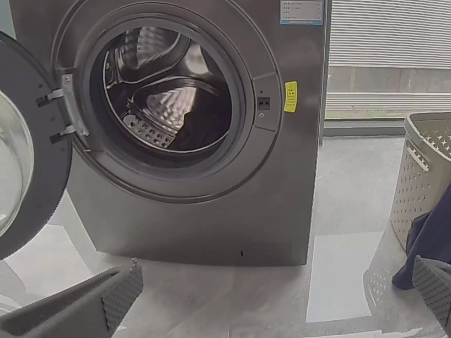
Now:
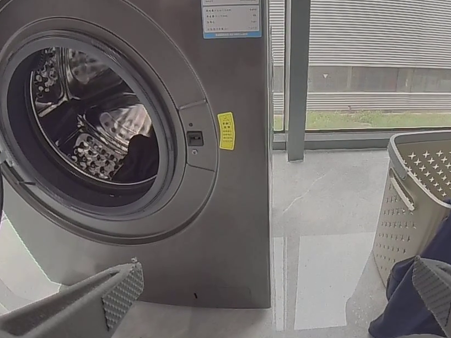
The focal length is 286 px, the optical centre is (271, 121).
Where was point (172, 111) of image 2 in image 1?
[246, 80]
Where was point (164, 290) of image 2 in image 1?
[213, 250]
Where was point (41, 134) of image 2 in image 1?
[109, 108]
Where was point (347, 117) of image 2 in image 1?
[360, 107]
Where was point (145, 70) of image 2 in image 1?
[228, 48]
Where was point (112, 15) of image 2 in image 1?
[204, 3]
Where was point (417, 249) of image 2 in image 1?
[432, 204]
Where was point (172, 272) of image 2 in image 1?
[224, 230]
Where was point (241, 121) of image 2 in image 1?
[302, 89]
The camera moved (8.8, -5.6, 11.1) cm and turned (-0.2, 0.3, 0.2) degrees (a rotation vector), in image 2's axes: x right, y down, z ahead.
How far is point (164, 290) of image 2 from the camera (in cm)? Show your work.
Same point in image 1: (213, 250)
Lens distortion: too large to triangulate
Depth by eye ≈ 55.6 cm
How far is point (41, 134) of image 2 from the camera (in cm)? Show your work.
Same point in image 1: (109, 108)
Lens distortion: too large to triangulate
Depth by eye ≈ 46.5 cm
